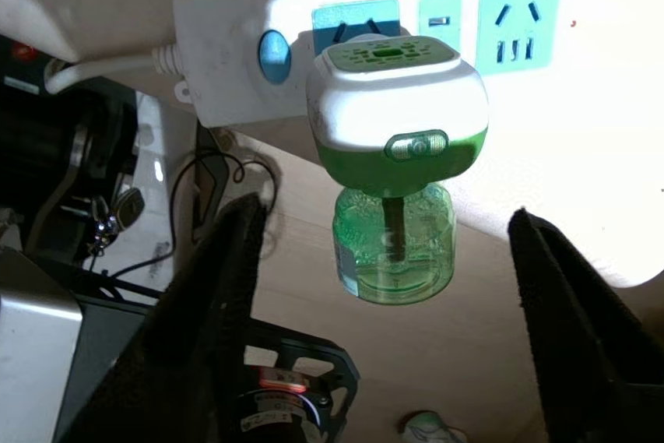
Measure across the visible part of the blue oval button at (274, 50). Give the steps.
Real span ≈ 2.0 cm
Opposite edges: (274, 29), (274, 84)
Span in pixels = 84 − 29 = 55 px
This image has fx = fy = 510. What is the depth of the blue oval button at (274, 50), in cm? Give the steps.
Depth = focal length × real span / span in pixels = 510 × 2.0 / 55 = 18.5 cm
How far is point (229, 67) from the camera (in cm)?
19.9
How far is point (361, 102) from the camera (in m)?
0.135
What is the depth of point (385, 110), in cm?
13.6
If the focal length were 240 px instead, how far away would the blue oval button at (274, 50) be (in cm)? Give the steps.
Depth = focal length × real span / span in pixels = 240 × 2.0 / 55 = 8.7 cm
